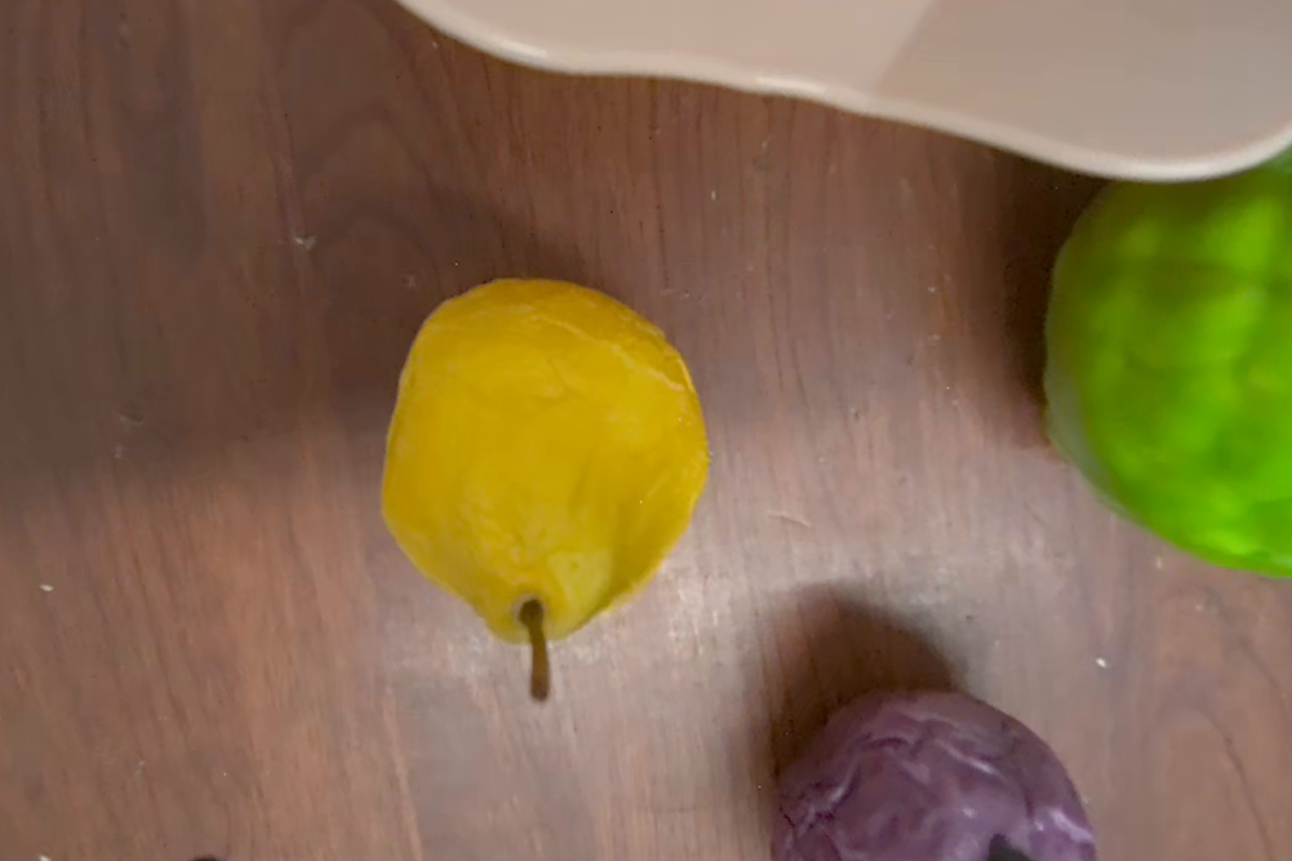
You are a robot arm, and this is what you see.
> If this photo were flipped top-to-bottom, which side of the yellow pear would the purple fruit at x=891, y=855 be on: right or left? Answer in JSON.
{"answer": "right"}
> Pushing the purple fruit at x=891, y=855 in a straight line until it touches the yellow pear: which way does the purple fruit at x=891, y=855 travel in the camera's view, left or right? Answer in JSON.
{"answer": "left"}
> If this image were a map with north pointing up, which of the yellow pear or the purple fruit at x=891, y=855 would lie further north? Answer in JSON.
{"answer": "the yellow pear"}
> Zoomed in at the top of this image and scrolling down, which of the yellow pear or the purple fruit at x=891, y=855 comes into view first? Answer in JSON.
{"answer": "the yellow pear"}
